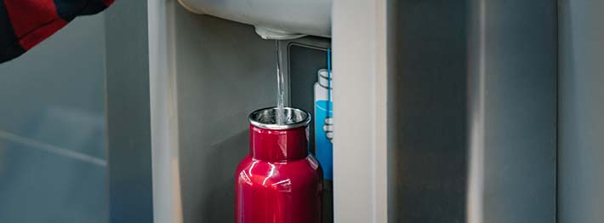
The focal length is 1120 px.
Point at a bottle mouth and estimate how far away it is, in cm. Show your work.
Pixel: (272, 117)
Edge pixels: (248, 117), (310, 118)
Size in the image = sqrt((310 - 248)**2 + (118 - 117)**2) = 62 px
Physical size ~ 5.0 cm
Distance from the camera = focal length * physical size / size in the image = 1120 * 5.0 / 62 = 90.3 cm
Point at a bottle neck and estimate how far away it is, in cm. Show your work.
Pixel: (278, 144)
Edge pixels: (249, 143), (307, 144)
Size in the image = sqrt((307 - 249)**2 + (144 - 143)**2) = 58 px
Physical size ~ 4.6 cm
Distance from the camera = focal length * physical size / size in the image = 1120 * 4.6 / 58 = 88.8 cm
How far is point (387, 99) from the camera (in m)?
0.737
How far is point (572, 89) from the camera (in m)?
0.695
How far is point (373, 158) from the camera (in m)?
0.765
